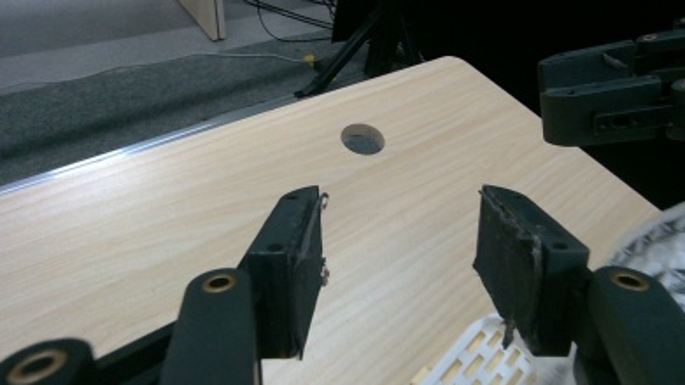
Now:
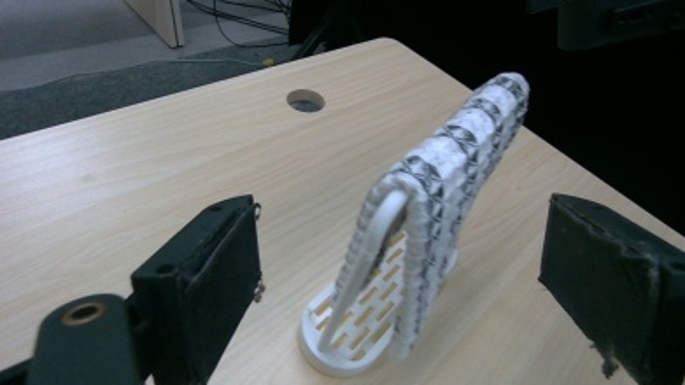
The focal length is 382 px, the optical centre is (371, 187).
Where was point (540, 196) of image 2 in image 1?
hidden
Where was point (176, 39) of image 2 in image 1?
[217, 32]
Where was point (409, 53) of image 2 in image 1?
[477, 76]
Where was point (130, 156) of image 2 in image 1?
[161, 214]
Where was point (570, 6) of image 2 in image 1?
moved
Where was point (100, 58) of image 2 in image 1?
[142, 50]
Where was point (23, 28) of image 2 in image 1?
[72, 18]
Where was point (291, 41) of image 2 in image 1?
[335, 37]
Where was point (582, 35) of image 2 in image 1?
moved
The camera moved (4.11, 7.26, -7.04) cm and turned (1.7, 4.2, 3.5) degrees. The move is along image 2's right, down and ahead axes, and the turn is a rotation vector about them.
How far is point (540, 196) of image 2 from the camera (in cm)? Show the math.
In image 1: hidden, so can't triangulate
Estimated depth ≈ 46.3 cm
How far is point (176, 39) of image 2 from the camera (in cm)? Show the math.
In image 1: (217, 32)
Lens distortion: small
Corrected for the turn = (217, 32) rotated by (-1.7, -4.2, -3.5) degrees = (176, 51)
Shift in y = 51 − 39 = 12 px
Pixels from centre = 51 − 187 = -136 px
Depth = (focal length × move down − pixels from centre × move ahead) / shift = (382 × 7.26 − (-136) × (-7.04)) / 12 = (2773.32 − 957.44) / 12 = 1815.88 / 12 = 151.3 cm
